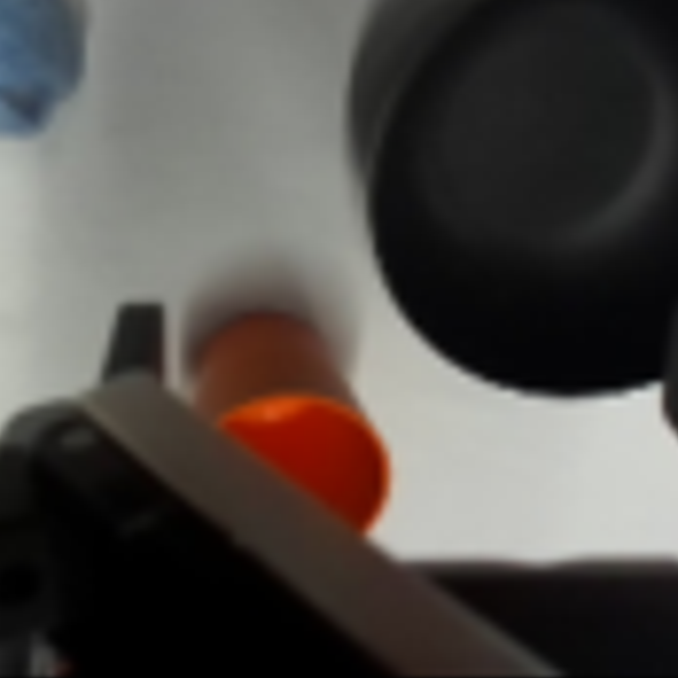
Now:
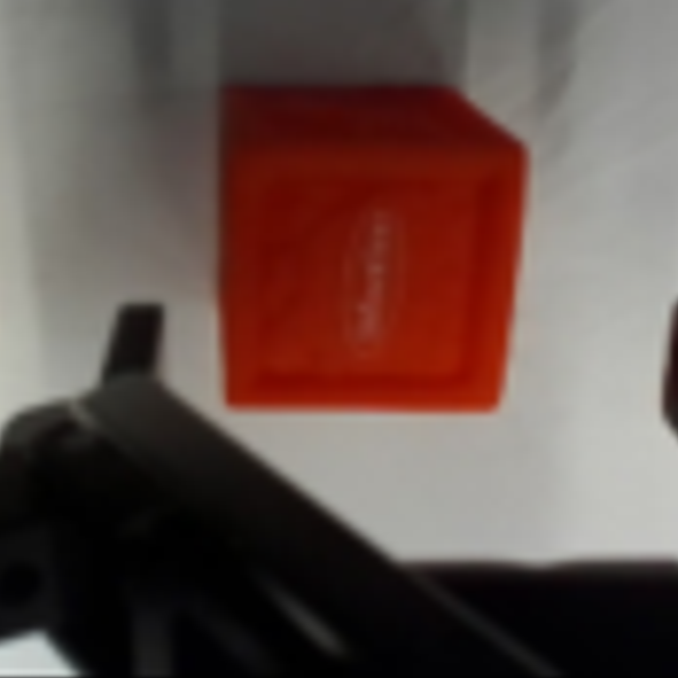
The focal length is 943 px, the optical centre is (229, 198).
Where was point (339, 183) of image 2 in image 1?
out of view
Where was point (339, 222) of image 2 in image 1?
out of view
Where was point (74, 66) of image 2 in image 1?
out of view
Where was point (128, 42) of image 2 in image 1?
out of view
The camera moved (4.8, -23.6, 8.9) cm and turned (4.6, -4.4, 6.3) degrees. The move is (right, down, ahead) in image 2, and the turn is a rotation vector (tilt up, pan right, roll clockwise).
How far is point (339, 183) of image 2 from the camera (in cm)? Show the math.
Same point in image 1: out of view, so can't triangulate
Estimated depth: about 17.1 cm
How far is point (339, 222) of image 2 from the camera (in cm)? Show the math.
Same point in image 1: out of view, so can't triangulate
Estimated depth: about 17.5 cm
